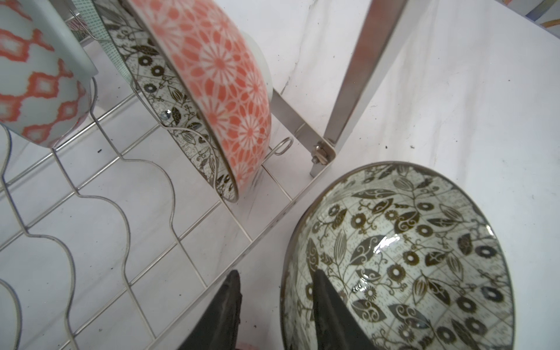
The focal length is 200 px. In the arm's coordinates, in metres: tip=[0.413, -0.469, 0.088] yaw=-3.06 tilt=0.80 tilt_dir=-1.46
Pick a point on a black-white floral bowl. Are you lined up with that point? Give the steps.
Black-white floral bowl: pixel (395, 234)
Where the gripper would land, going straight down: (275, 283)
Offset right in the image ~ 0.079 m
Offset up in the image ~ 0.022 m
Image right, in the arm's axes = (cos(yaw), sin(yaw)) = (cos(-3.06), sin(-3.06)) = (-0.997, -0.082)
Image up, in the arm's axes = (-sin(yaw), cos(yaw)) = (0.082, -0.997)
Move = offset right * image right + offset up * image up = 0.079 * (-0.997, -0.082) + 0.022 * (0.082, -0.997) = (-0.077, -0.028) m
New position = tip + move = (0.413, -0.469) + (-0.077, -0.028) = (0.336, -0.497) m
Length of the move = sqrt((-0.077)**2 + (-0.028)**2) = 0.082 m
Lined up (within 0.02 m)? 0.082 >= 0.02, so no
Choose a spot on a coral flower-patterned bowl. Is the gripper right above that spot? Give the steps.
Coral flower-patterned bowl: pixel (199, 39)
Where the gripper would land, going straight down: (275, 283)
Offset right in the image ~ -0.024 m
Offset up in the image ~ 0.079 m
Image right, in the arm's axes = (cos(yaw), sin(yaw)) = (cos(-3.06), sin(-3.06)) = (-0.997, -0.082)
Image up, in the arm's axes = (-sin(yaw), cos(yaw)) = (0.082, -0.997)
Move = offset right * image right + offset up * image up = -0.024 * (-0.997, -0.082) + 0.079 * (0.082, -0.997) = (0.030, -0.077) m
New position = tip + move = (0.413, -0.469) + (0.030, -0.077) = (0.443, -0.546) m
Length of the move = sqrt(0.030**2 + (-0.077)**2) = 0.083 m
Lined up (within 0.02 m)? 0.083 >= 0.02, so no
